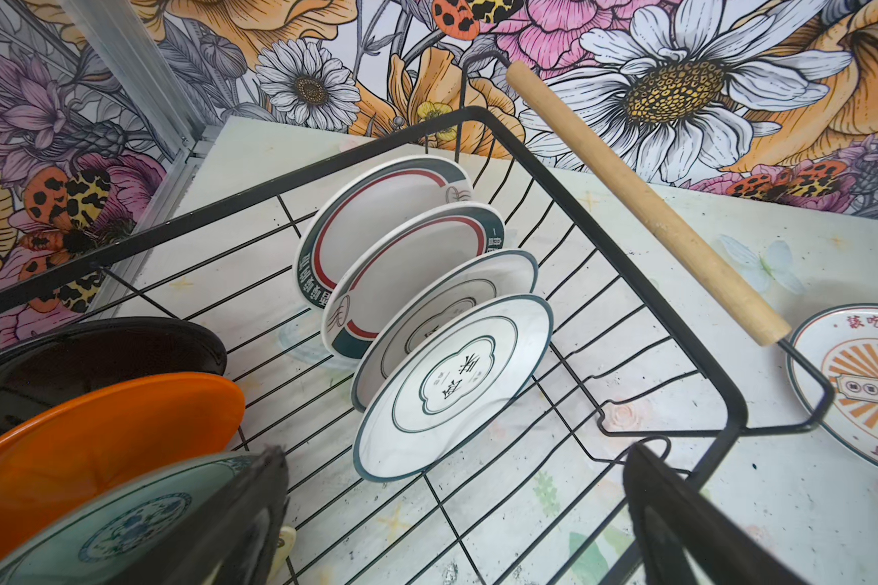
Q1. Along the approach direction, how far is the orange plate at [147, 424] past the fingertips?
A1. around 4.9 in

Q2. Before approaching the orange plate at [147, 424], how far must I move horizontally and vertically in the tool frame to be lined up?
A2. left by 9.1 in and down by 4.9 in

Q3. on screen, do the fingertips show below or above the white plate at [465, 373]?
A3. below

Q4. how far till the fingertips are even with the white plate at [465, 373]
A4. around 5.8 in

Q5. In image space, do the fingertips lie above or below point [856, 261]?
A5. below

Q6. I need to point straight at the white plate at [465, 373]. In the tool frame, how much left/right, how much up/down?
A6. right by 0.3 in and down by 4.0 in

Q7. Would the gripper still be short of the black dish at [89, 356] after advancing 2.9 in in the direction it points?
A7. yep

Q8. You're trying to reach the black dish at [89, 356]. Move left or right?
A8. left

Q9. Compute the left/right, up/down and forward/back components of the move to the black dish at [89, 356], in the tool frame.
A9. left by 9.6 in, down by 2.5 in and forward by 4.9 in

